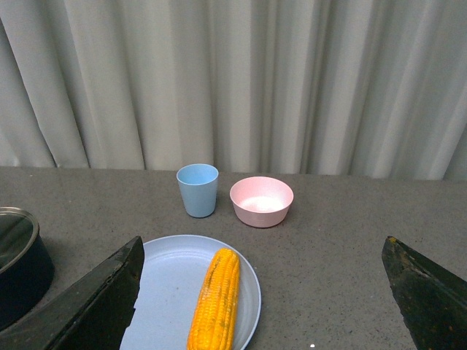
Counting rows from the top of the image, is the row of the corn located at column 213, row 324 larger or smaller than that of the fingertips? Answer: The row number is larger for the corn located at column 213, row 324.
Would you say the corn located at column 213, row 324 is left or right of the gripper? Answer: Going by the photo, left.
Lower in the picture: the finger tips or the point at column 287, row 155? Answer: The finger tips are lower in the picture.
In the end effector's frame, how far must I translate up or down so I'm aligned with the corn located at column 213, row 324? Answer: It's 22.7 centimeters down in the gripper's frame.
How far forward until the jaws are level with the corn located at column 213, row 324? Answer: Roughly 11.8 centimeters.
